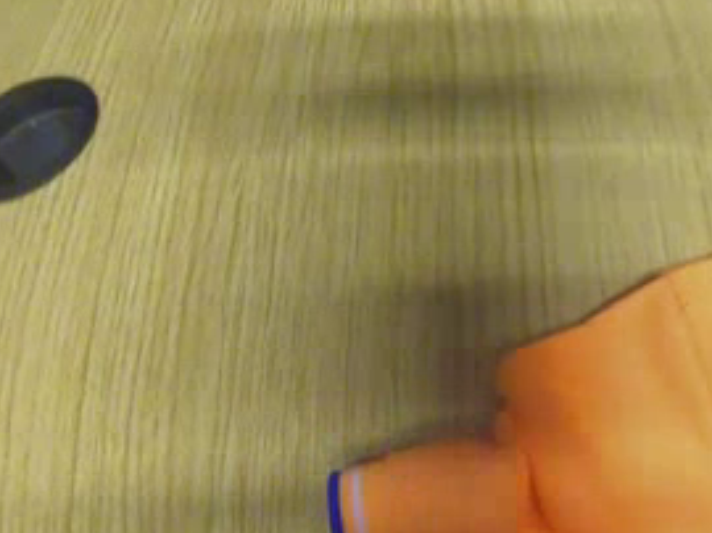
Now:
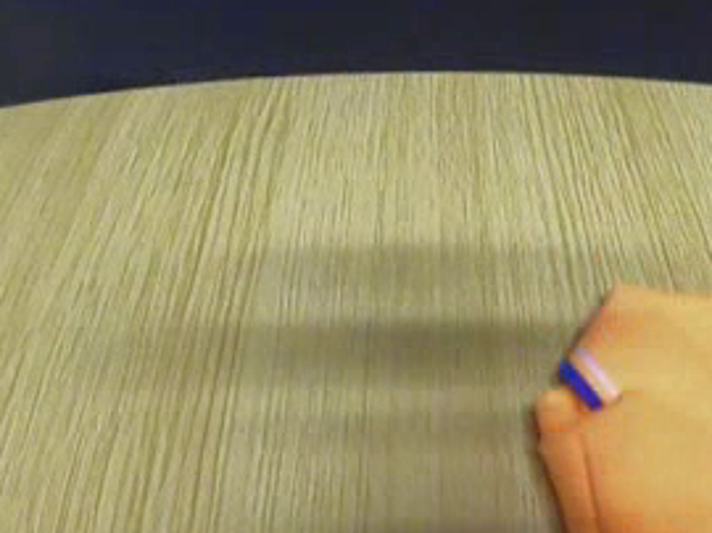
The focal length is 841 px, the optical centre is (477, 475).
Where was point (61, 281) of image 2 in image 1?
[271, 97]
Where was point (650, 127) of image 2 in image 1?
out of view
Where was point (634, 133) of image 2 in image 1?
out of view
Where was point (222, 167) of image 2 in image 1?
out of view
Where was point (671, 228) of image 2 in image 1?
out of view
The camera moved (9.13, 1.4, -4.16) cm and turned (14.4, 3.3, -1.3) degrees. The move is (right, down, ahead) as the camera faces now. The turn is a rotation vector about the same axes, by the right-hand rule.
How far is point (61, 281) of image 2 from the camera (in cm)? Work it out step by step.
Match in image 1: (271, 97)
Lens distortion: too large to triangulate
Depth by eye ≈ 30.7 cm
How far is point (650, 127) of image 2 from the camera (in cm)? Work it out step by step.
Match in image 1: out of view, so can't triangulate
Depth by eye ≈ 36.3 cm
